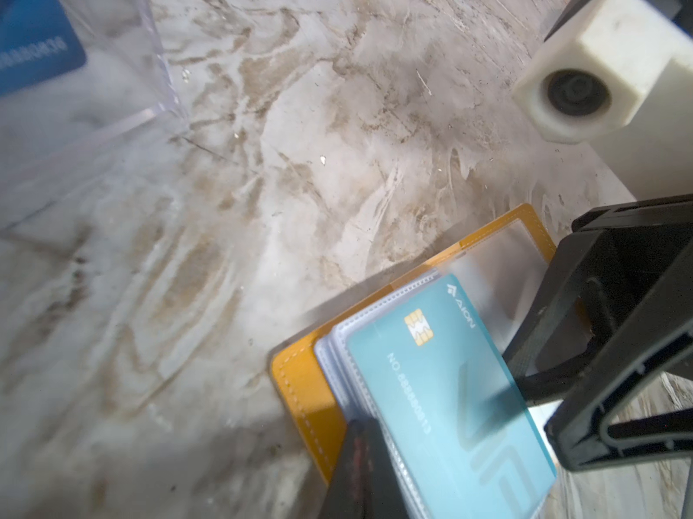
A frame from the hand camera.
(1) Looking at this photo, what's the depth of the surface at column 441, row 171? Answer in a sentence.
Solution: Along the camera's viewing axis, the surface at column 441, row 171 is 17.3 centimeters out.
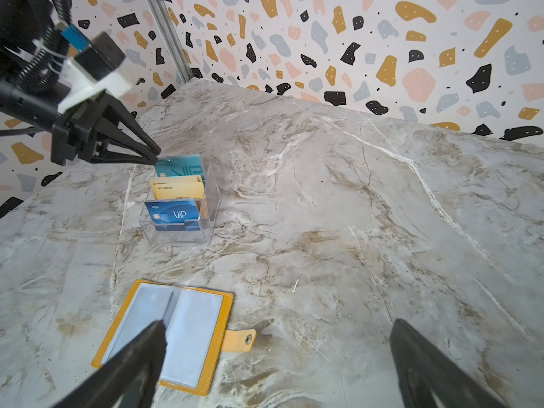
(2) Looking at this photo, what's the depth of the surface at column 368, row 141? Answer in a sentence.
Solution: Along the camera's viewing axis, the surface at column 368, row 141 is 44.5 centimeters out.
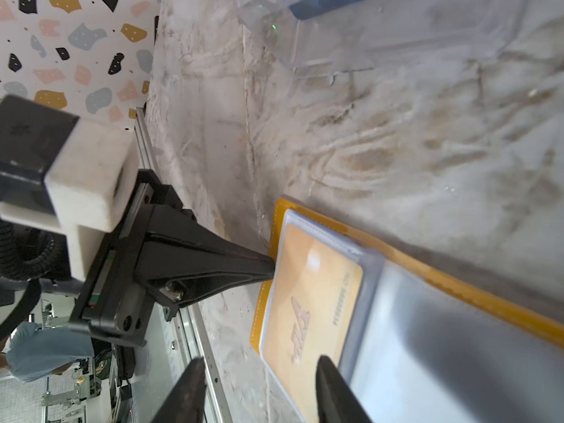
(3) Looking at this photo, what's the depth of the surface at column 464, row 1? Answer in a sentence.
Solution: Along the camera's viewing axis, the surface at column 464, row 1 is 10.0 centimeters out.
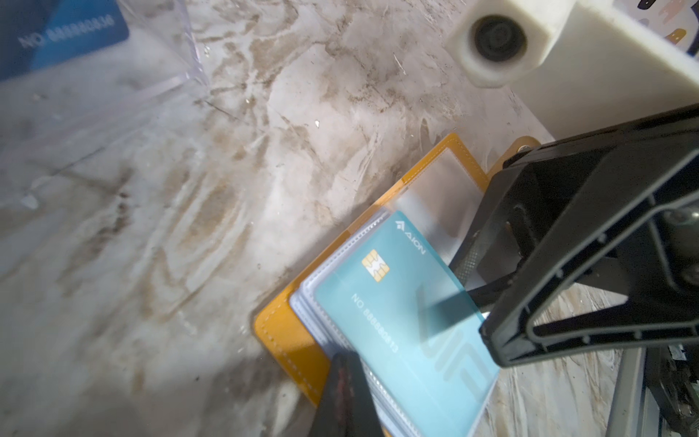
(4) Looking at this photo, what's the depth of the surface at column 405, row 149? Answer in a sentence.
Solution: Along the camera's viewing axis, the surface at column 405, row 149 is 16.9 centimeters out.
